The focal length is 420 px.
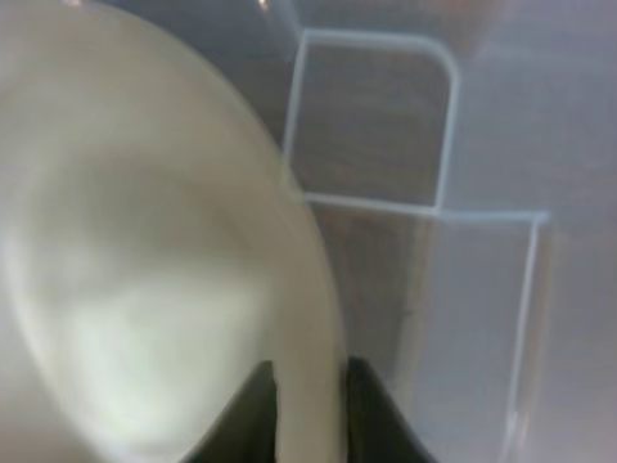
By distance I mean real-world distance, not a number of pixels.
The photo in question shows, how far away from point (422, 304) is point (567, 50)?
0.417ft

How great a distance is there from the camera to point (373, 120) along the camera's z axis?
189mm

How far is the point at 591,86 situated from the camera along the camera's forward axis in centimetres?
18.0

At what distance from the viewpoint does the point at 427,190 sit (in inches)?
7.27

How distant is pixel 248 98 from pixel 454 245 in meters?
0.115

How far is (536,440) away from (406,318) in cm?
7.2

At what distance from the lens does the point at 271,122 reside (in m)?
0.194

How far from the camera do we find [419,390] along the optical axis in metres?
0.181

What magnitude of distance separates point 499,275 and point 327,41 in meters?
0.130

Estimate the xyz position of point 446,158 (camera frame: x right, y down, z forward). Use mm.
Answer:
(61, -32, 184)

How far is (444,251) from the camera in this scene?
0.599 ft

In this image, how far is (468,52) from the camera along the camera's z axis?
18.6cm

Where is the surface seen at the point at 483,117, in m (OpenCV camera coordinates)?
(0.077, -0.050, 0.184)

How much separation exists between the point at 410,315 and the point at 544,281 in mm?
58

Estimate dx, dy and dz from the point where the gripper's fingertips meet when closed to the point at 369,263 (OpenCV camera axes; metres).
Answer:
(0.029, -0.021, 0.091)

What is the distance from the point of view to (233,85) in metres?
0.197

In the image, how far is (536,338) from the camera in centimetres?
17.7

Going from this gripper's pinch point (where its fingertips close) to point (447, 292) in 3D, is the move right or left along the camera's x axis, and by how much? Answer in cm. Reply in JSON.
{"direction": "right", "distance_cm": 6.2}

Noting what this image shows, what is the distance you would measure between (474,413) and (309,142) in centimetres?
13.8

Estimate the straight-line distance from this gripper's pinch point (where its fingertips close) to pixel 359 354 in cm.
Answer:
9.5

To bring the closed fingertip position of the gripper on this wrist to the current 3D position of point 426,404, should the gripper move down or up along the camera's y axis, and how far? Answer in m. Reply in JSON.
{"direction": "down", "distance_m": 0.040}

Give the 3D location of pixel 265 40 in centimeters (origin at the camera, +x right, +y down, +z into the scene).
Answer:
(-2.0, -9.0, 19.5)
